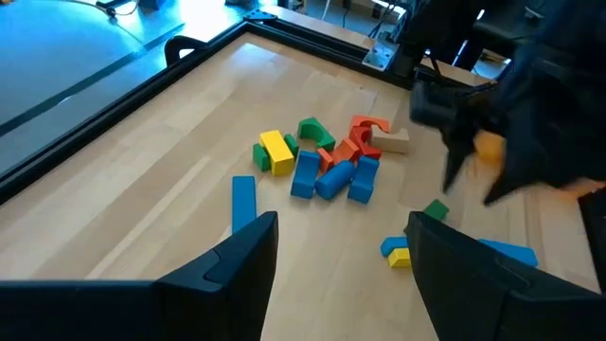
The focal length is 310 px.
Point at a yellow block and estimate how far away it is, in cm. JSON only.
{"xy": [272, 140], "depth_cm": 44.4}
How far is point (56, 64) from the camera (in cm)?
198.0
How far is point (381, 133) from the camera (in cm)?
49.1
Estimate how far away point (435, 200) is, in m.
0.435
